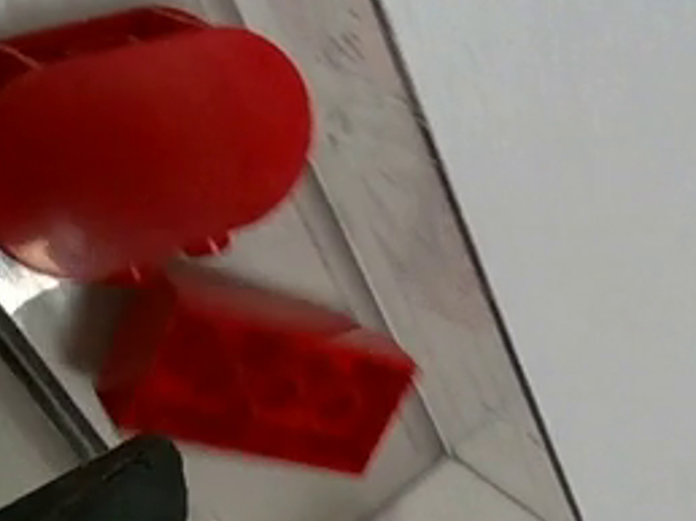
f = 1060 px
| pixel (624, 141) distance from viewpoint | 0.299 metres. |
| pixel (343, 174) distance from viewpoint | 0.237 metres. |
| the studded brick seen at (254, 373) distance from viewpoint | 0.224 metres. |
| pixel (114, 247) distance from viewpoint | 0.194 metres. |
| pixel (155, 276) distance from viewpoint | 0.223 metres. |
